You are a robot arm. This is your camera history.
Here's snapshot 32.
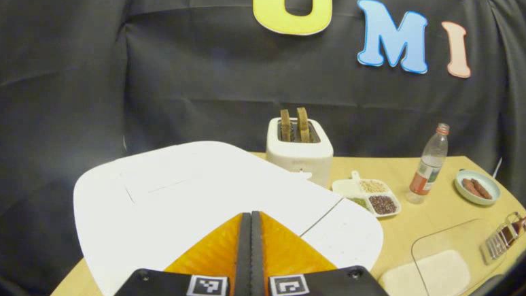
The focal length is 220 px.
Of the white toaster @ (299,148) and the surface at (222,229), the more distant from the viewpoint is the white toaster @ (299,148).
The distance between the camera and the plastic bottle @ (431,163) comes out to 42 cm.
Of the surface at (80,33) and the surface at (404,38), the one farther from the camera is the surface at (404,38).
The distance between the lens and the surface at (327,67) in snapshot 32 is 71 cm.
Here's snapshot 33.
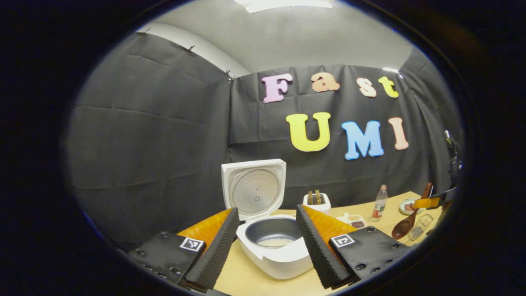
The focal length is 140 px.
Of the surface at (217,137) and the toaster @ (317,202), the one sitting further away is the surface at (217,137).
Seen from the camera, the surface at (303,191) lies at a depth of 90 cm.
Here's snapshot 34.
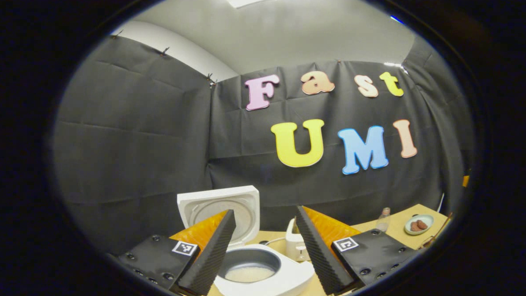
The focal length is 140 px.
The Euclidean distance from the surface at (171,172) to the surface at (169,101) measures 56 cm.
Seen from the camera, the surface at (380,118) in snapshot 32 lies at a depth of 78 cm.
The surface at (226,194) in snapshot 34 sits 36 cm from the camera.
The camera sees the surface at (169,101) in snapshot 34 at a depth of 78 cm.
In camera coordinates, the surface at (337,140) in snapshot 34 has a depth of 79 cm.
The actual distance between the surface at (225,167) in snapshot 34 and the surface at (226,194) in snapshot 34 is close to 66 cm.
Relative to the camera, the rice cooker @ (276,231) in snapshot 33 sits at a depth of 48 cm.
